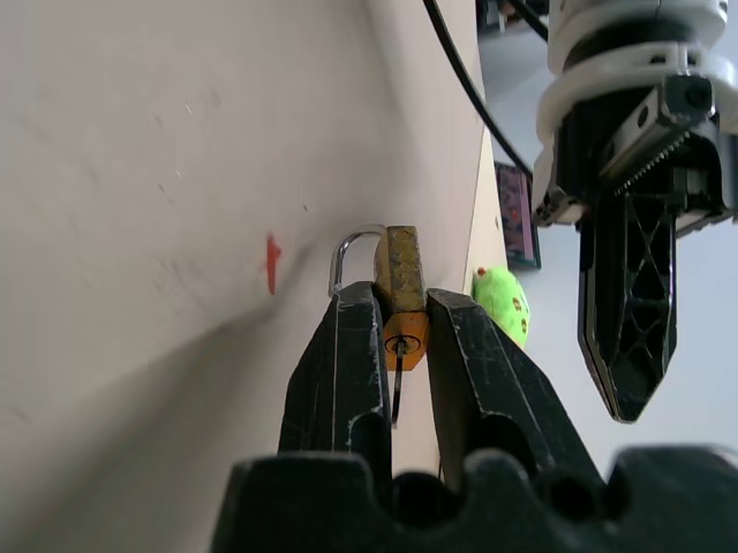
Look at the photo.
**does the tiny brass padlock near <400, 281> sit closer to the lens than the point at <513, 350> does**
No

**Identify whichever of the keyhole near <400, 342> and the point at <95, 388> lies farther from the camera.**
The keyhole near <400, 342>

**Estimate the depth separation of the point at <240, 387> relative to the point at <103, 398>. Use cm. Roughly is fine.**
About 3 cm

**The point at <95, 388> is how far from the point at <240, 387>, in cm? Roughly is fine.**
About 4 cm

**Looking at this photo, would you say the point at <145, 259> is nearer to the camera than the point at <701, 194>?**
Yes

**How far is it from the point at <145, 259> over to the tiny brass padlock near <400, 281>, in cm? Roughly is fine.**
About 5 cm

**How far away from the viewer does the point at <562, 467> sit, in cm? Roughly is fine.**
About 6 cm

